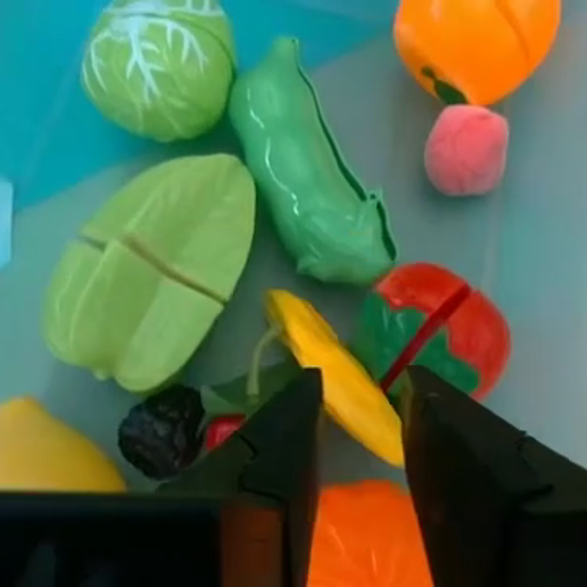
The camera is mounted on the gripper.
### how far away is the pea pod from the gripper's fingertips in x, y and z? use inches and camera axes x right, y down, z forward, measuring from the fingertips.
(-0.4, -2.2, 1.8)

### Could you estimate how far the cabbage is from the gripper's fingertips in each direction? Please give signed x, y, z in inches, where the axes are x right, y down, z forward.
(-2.3, -3.5, 1.9)

